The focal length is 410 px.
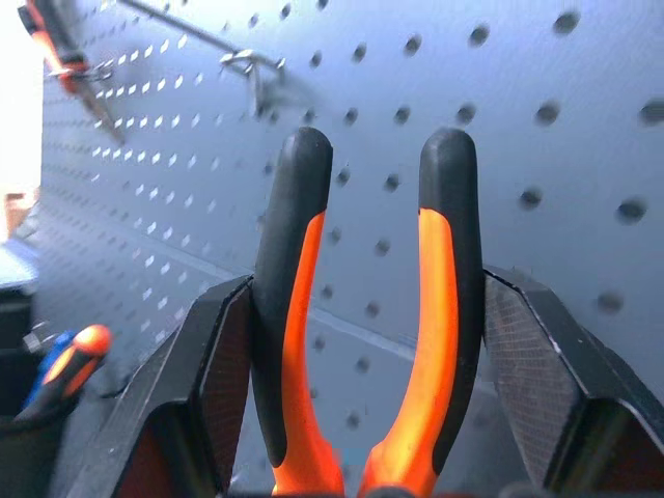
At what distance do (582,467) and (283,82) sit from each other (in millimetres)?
191

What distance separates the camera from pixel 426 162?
0.306ft

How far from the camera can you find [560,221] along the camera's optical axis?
130 millimetres

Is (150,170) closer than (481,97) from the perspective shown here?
No

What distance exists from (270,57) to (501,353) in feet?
0.598

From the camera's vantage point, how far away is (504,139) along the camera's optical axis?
138 mm

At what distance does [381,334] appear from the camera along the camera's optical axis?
6.69 inches

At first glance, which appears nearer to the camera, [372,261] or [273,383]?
[273,383]

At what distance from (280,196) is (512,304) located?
5.2cm

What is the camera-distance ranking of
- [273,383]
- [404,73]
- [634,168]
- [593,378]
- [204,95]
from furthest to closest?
[204,95] → [404,73] → [634,168] → [273,383] → [593,378]

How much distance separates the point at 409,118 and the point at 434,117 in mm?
10

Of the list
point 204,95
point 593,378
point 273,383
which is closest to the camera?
point 593,378

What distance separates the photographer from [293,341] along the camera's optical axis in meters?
0.085

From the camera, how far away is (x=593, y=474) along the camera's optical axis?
0.062 meters

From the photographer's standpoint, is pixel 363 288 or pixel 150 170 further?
pixel 150 170

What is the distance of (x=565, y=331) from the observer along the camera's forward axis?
0.223ft

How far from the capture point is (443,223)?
0.088 metres

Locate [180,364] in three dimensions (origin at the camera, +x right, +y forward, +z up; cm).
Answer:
(-2.4, 6.5, -1.9)

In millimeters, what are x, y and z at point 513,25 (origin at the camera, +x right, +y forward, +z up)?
(61, 133, 74)

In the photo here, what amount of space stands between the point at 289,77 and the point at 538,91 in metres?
0.115

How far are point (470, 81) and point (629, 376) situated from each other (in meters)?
0.113

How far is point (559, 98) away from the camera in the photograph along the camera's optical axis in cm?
12.7

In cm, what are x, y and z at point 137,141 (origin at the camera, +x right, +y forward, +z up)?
(-14.7, 31.2, 8.3)
